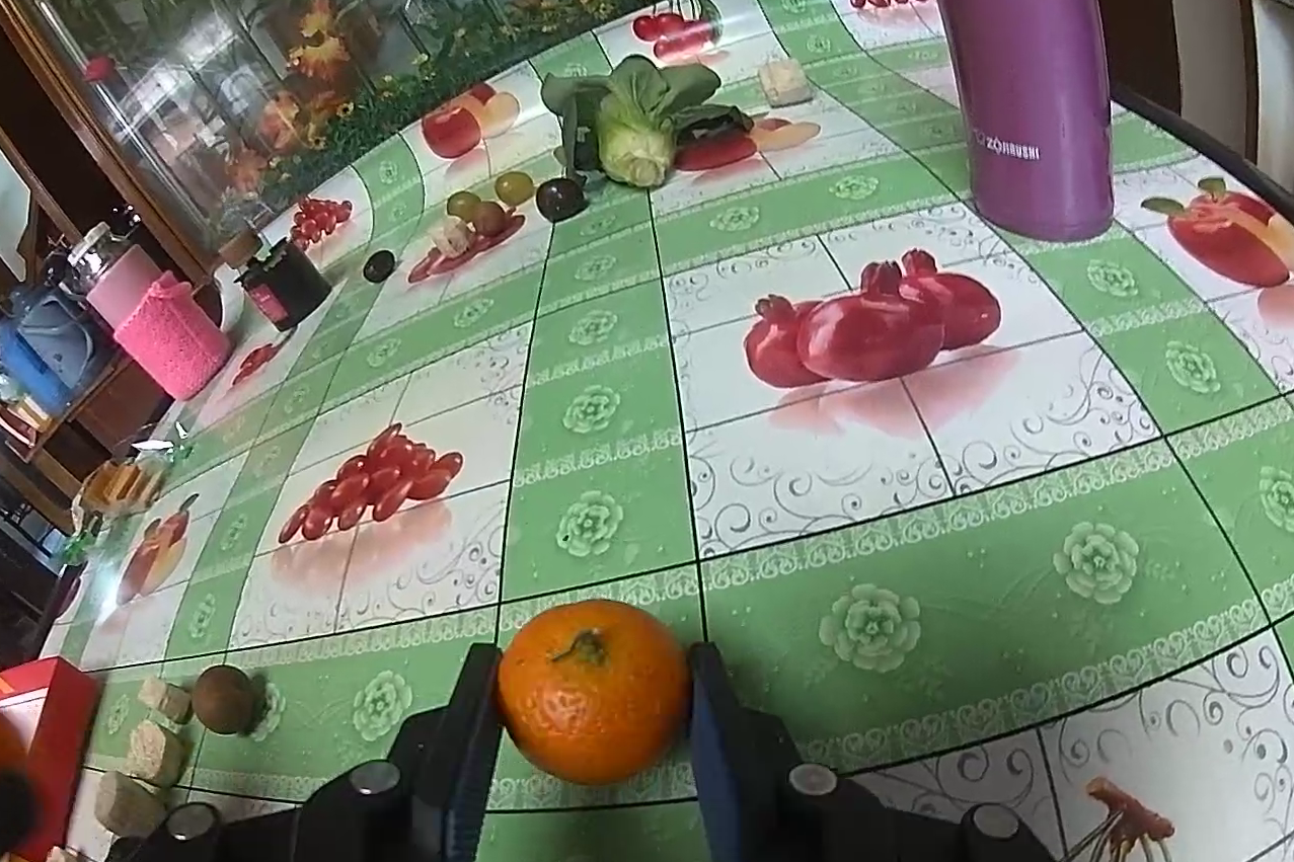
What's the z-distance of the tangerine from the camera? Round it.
0.10 m
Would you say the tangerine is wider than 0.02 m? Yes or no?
yes
